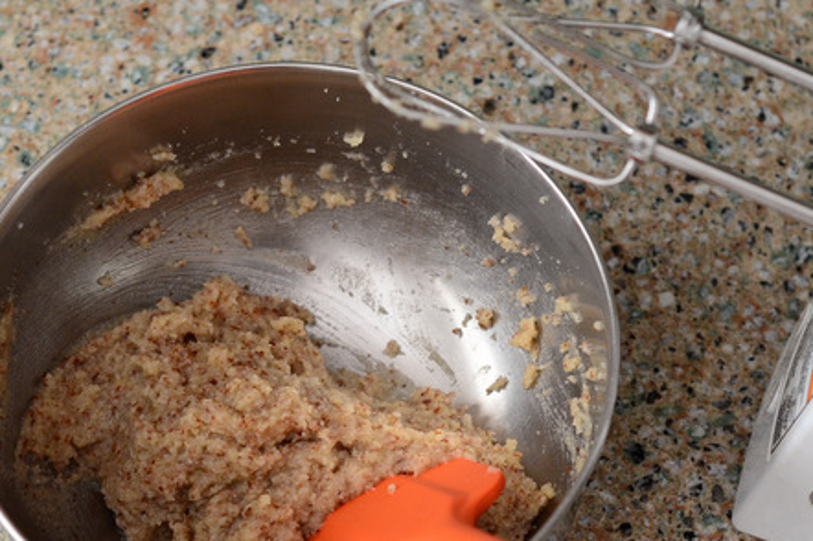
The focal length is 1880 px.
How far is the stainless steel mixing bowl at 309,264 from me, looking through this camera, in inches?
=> 29.7 in
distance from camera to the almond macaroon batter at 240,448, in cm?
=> 68.0 cm
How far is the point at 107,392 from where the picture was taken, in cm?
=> 70.2 cm
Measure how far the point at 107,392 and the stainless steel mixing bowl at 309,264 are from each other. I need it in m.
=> 0.103 m
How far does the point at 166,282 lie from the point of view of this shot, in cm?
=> 74.4 cm
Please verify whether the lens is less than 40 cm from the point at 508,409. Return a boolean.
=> false
